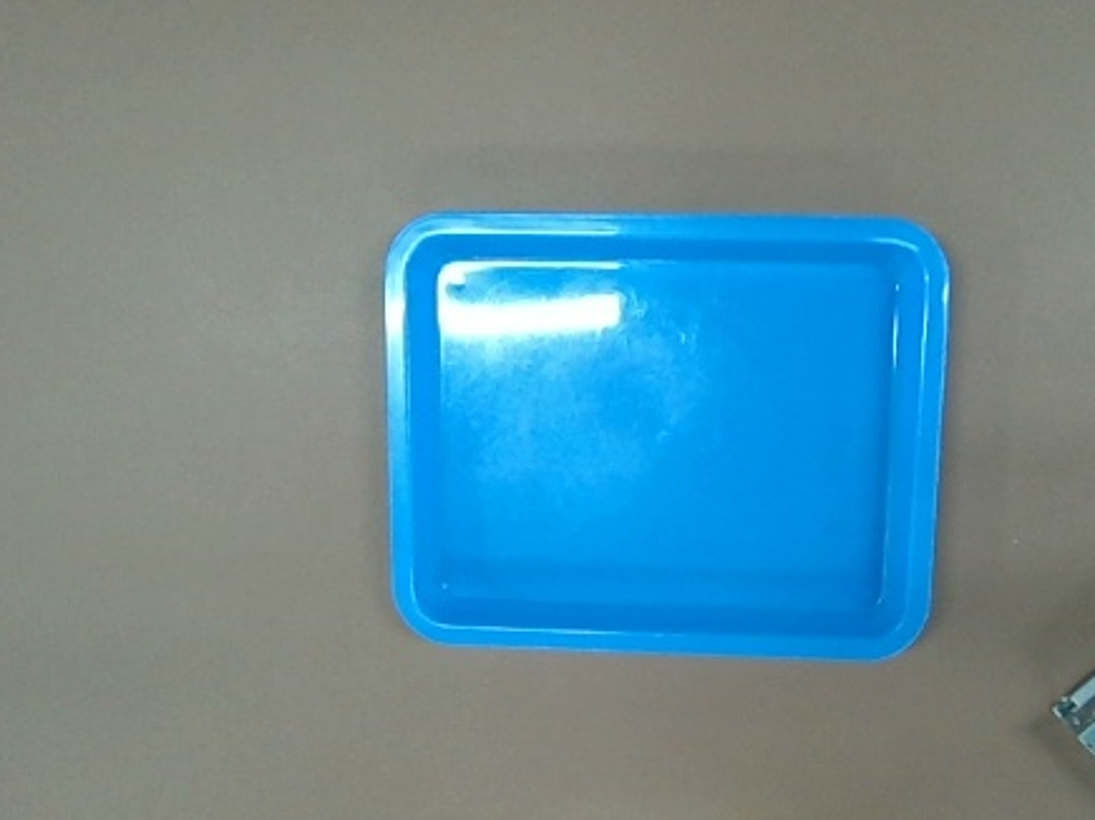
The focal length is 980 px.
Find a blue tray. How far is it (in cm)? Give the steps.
Location: (668, 630)
Opposite edges: (388, 429), (942, 440)
Apparent span = √((942 - 388)² + (440 - 429)²) = 554 px
Physical span ≈ 33.5 cm
Distance from the camera = focal length × physical span / apparent span = 980 × 33.5 / 554 = 59.3 cm
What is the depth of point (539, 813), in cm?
65.8
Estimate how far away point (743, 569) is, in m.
0.625
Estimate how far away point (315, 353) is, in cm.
61.8
